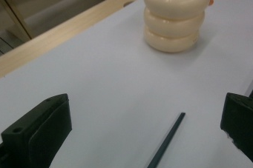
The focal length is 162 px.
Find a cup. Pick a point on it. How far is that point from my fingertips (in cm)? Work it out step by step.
Where the fingertips would meet: pixel (142, 99), depth ≈ 11.4 cm
Cup: pixel (174, 26), depth ≈ 24.9 cm
Ahead = object depth - fingertip depth = 24.9 - 11.4 = 13.5 cm
Right of the fingertips ≈ 6.0 cm
Down from the fingertips ≈ -10.5 cm
Distance = sqrt(ahead^2 + right^2 + down^2) = sqrt(13.5^2 + 6.0^2 + (-10.5)^2) = 18.1 cm
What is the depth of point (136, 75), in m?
0.27
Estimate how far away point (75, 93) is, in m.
0.25
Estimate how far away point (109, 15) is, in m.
0.38
